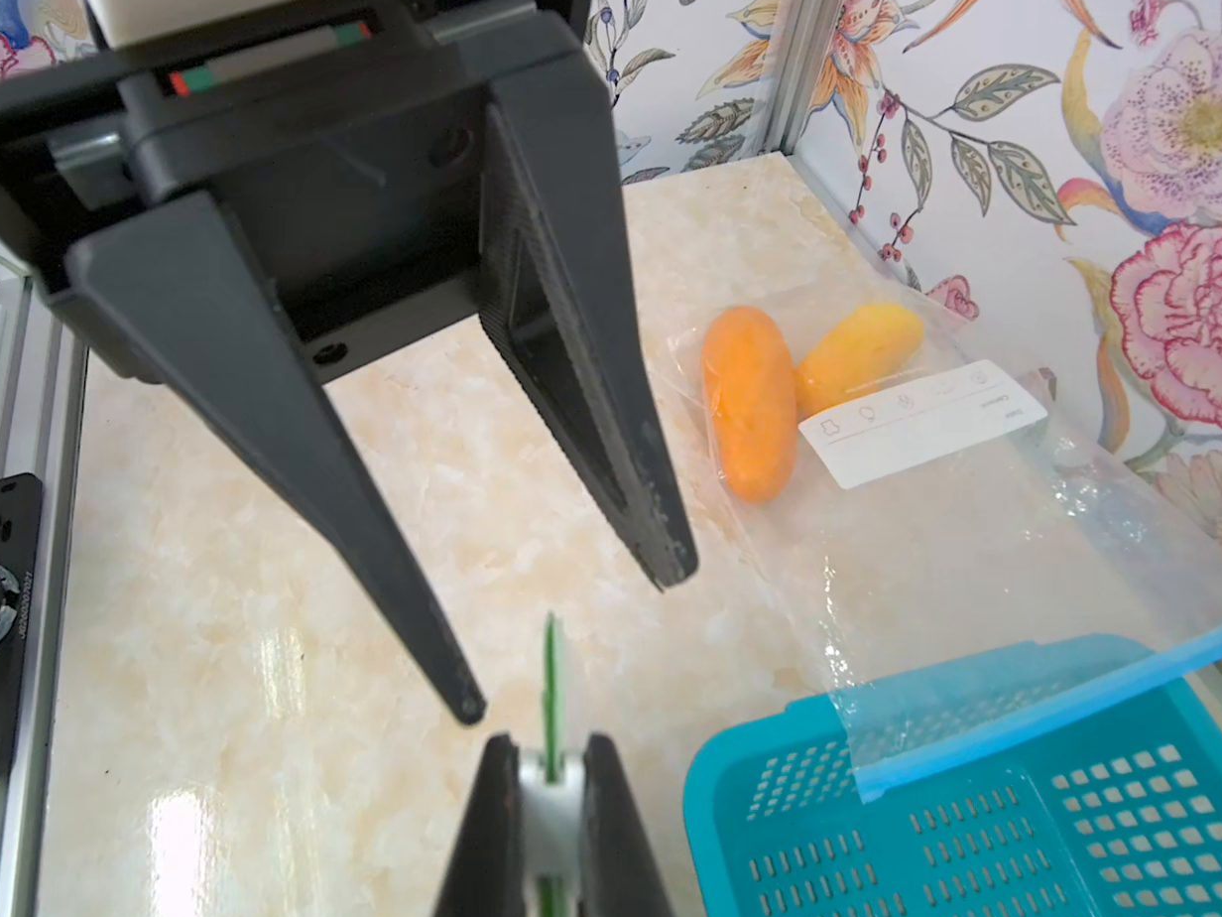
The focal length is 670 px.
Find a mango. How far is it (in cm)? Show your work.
Pixel: (745, 351)
Endpoints: (739, 306), (764, 502)
Size in the image = √((764 - 739)² + (502 - 306)²) = 198 px
True size ≈ 14.5 cm
Distance from the camera = focal length × true size / size in the image = 670 × 14.5 / 198 = 49.1 cm
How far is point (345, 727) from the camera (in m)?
0.41
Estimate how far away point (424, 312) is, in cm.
14.1
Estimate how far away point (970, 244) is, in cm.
56.2
